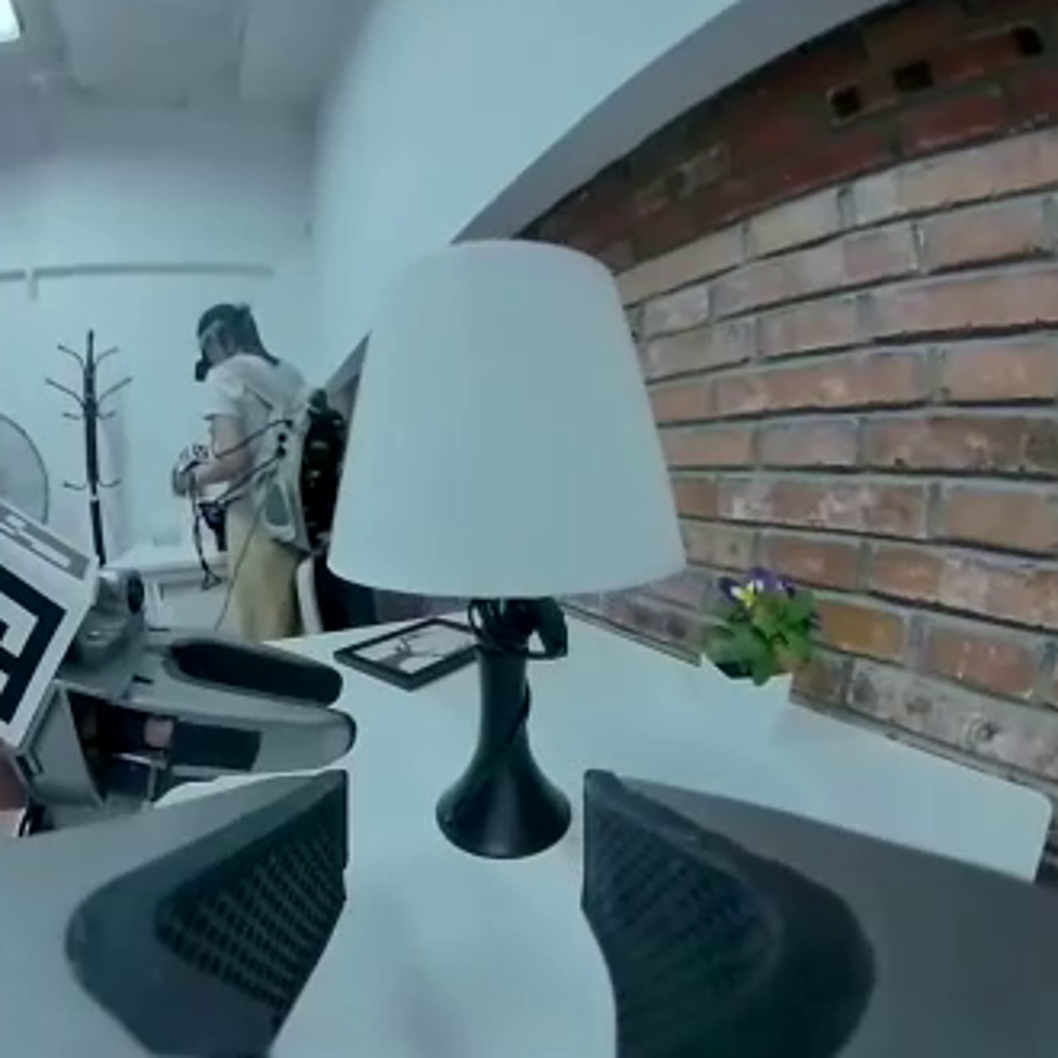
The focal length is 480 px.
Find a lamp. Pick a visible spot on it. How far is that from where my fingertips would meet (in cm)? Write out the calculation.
Where the fingertips would meet: pixel (439, 762), depth ≈ 10.7 cm
Lamp: pixel (498, 463), depth ≈ 21.2 cm
Ahead = object depth - fingertip depth = 21.2 - 10.7 = 10.5 cm
Right of the fingertips ≈ 2.0 cm
Down from the fingertips ≈ -8.5 cm
Straight-line distance = sqrt(ahead^2 + right^2 + down^2) = sqrt(10.5^2 + 2.0^2 + (-8.5)^2) = 13.7 cm
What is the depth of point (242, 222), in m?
2.087
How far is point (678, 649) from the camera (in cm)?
60.3
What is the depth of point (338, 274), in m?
1.664
